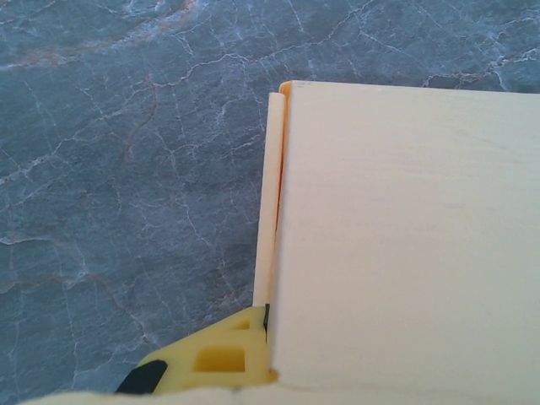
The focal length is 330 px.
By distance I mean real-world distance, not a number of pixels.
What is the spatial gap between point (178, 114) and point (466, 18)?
15.8 cm

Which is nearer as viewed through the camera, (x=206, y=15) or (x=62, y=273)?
(x=62, y=273)

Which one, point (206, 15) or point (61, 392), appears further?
point (206, 15)

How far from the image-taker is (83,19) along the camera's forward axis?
158mm

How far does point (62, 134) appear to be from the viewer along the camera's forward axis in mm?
146

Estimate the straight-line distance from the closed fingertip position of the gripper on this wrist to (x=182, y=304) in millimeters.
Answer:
55

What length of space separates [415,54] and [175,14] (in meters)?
0.121

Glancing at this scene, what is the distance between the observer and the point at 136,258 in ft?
0.452

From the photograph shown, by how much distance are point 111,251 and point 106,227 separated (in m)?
0.010

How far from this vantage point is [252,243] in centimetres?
14.2

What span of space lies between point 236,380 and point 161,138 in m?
0.117

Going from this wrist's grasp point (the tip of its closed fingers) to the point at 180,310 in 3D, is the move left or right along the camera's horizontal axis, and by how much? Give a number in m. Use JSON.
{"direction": "left", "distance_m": 0.036}

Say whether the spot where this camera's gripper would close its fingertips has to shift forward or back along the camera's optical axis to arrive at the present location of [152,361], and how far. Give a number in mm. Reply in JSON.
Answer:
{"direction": "back", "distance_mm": 30}

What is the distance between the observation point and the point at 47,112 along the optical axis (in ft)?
0.484

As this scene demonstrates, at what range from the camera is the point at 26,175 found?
141mm

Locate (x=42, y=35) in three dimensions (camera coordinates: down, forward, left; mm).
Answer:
(-79, 155, 105)

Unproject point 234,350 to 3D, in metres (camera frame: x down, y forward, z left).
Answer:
(0.031, 0.070, 0.007)

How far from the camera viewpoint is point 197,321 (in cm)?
13.4

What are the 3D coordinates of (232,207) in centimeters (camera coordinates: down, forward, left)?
(0.2, 14.5, 1.5)

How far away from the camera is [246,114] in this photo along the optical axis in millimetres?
154

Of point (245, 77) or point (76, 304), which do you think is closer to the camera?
point (76, 304)

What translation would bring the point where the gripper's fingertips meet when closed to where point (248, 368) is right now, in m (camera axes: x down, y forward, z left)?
(-0.004, -0.032, 0.004)

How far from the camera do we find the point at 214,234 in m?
0.142

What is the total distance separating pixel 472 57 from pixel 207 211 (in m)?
0.155

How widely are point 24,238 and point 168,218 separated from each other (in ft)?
0.194
